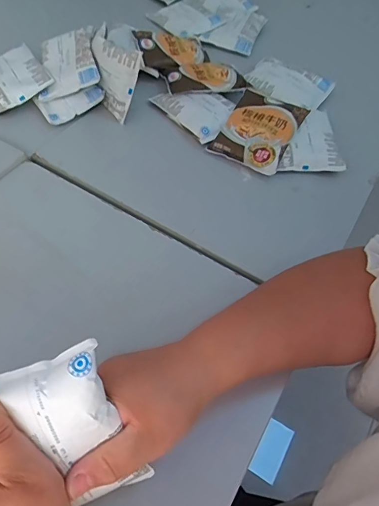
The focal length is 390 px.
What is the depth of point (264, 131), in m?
0.531
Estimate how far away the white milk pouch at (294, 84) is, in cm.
62.7
